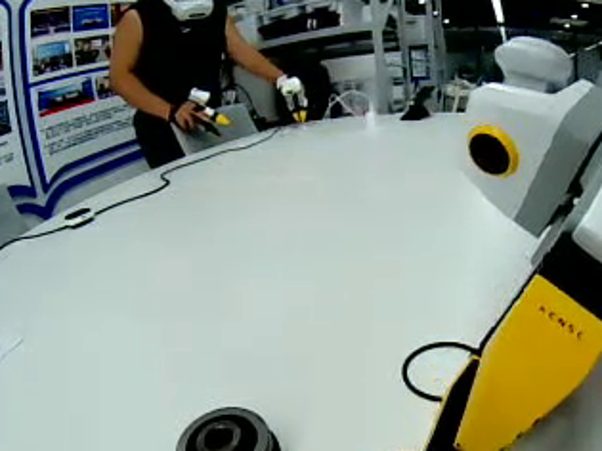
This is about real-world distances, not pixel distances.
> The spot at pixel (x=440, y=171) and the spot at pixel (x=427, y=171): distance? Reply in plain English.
It comes to 2.0cm.
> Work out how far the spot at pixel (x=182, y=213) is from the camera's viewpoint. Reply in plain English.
That's 58.1cm.
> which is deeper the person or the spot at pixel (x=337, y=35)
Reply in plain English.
That's the spot at pixel (x=337, y=35).
